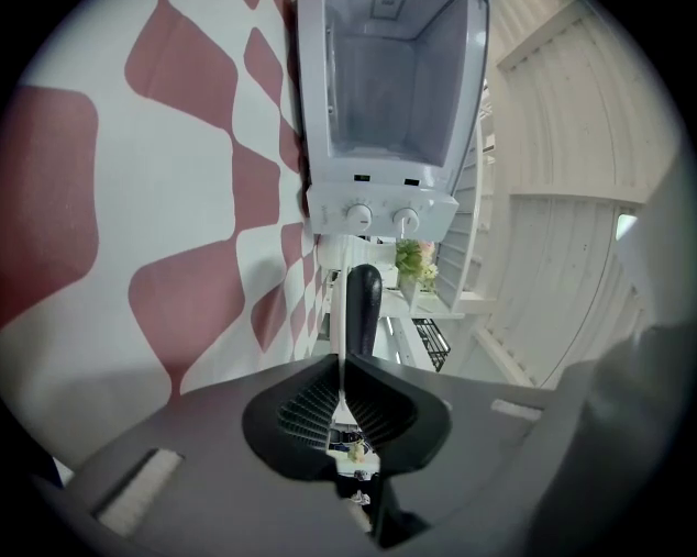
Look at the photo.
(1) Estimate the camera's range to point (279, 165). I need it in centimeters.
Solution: 16.3
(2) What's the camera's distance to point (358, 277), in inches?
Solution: 6.5
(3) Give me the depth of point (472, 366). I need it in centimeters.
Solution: 216.6
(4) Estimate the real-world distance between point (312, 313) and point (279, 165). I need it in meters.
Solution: 0.323
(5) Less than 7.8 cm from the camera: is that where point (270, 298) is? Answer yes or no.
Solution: no
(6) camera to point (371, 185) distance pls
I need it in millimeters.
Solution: 235
